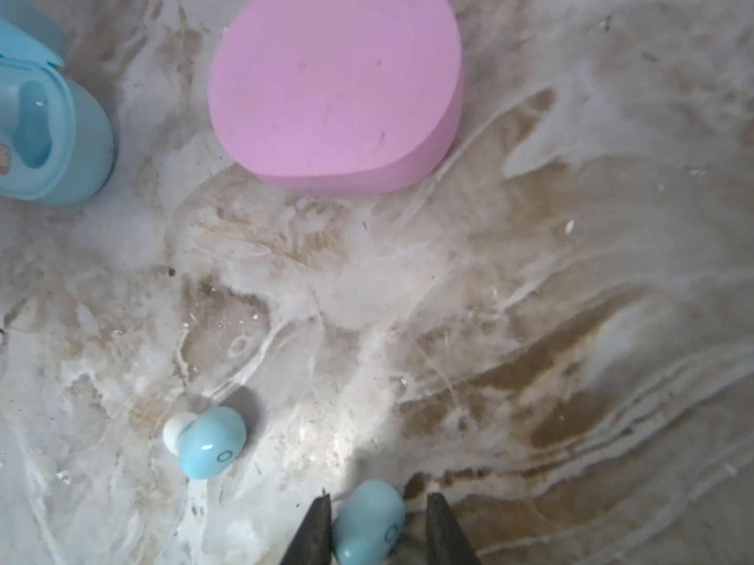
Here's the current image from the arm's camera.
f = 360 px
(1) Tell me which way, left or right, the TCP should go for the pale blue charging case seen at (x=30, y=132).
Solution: Left.
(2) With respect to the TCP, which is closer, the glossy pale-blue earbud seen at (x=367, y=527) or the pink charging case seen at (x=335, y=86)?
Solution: The glossy pale-blue earbud.
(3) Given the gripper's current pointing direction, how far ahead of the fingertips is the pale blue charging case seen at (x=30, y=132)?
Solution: 6 cm.
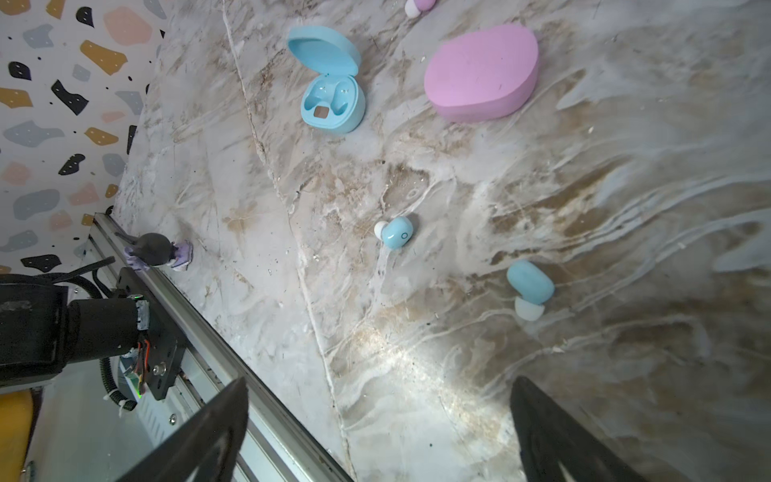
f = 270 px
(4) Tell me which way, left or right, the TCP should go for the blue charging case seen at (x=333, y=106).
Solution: Left.
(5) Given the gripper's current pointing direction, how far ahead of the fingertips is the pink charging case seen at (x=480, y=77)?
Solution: 10 cm.
